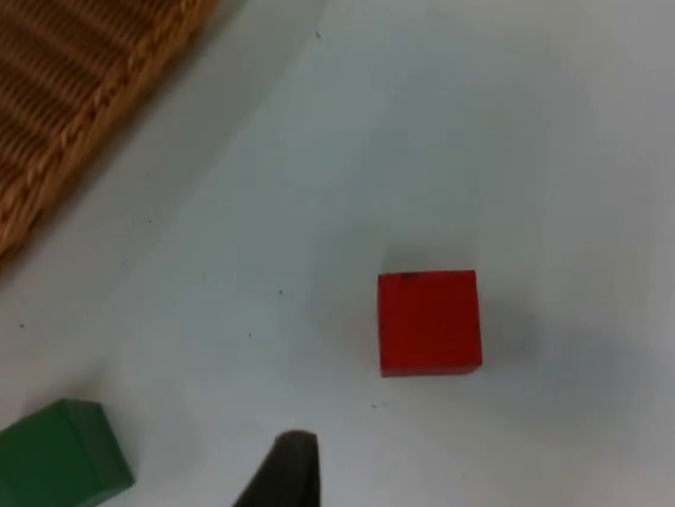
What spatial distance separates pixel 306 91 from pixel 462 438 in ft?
0.737

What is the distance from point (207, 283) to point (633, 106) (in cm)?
27.2

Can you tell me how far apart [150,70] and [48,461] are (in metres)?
0.202

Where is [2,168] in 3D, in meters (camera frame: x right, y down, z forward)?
(-0.192, -0.049, 0.427)

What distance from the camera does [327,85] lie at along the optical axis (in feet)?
1.468

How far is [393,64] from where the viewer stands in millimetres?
449

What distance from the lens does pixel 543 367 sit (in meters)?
0.395

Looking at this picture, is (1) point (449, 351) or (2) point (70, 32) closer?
(1) point (449, 351)

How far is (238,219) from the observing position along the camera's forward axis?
425 millimetres

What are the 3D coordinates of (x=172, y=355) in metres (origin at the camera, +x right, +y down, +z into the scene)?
(-0.092, 0.057, 0.405)

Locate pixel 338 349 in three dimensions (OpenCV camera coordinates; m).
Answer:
(0.001, 0.054, 0.402)

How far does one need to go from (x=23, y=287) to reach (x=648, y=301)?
35.2 cm

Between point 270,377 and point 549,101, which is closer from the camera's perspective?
point 270,377

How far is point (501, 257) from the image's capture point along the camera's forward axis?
41.3 cm

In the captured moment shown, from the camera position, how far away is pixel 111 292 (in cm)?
41.6

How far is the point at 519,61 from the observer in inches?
17.60

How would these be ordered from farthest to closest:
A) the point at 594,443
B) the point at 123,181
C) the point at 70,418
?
the point at 123,181, the point at 594,443, the point at 70,418

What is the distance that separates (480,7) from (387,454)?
0.277 meters

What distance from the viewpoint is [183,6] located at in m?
0.394

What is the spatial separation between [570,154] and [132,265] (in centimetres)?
26.3

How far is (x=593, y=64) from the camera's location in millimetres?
445

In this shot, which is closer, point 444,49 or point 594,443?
point 594,443

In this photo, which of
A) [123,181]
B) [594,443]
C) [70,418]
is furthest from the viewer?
[123,181]
